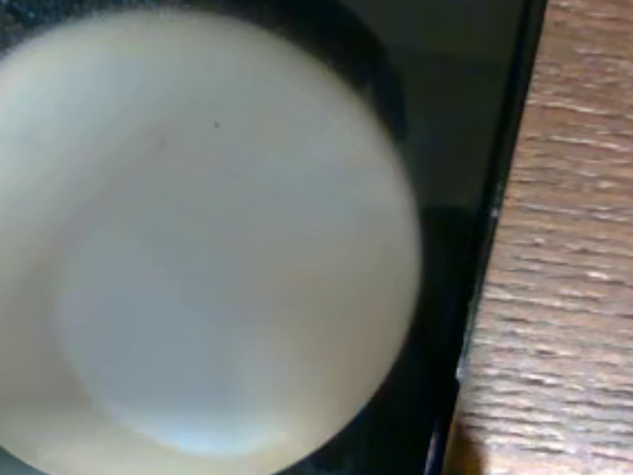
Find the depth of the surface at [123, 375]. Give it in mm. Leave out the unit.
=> 80
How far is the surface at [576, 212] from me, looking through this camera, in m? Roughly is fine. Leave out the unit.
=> 0.09
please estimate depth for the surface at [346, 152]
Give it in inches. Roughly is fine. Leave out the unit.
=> 3
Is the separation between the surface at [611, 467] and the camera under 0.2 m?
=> Yes.
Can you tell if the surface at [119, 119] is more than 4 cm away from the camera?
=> Yes.
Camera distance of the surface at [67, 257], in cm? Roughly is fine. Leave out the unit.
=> 8
